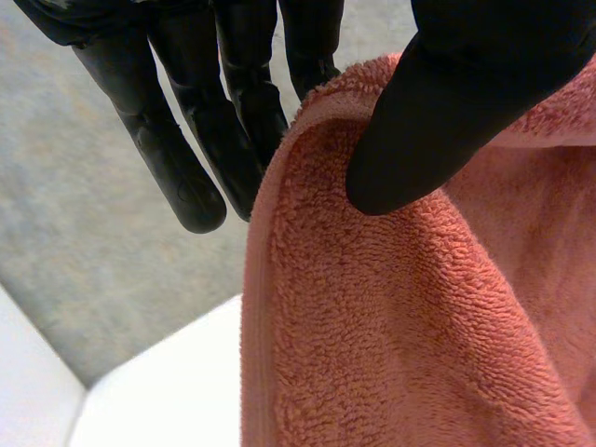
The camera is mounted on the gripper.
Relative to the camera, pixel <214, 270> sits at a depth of 29.2 in.
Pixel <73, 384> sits 25.6 in from the camera.
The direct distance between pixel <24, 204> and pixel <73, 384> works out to 12.9 in.
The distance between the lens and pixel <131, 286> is 27.3 in.
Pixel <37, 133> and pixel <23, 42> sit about 5.6 in from each other.
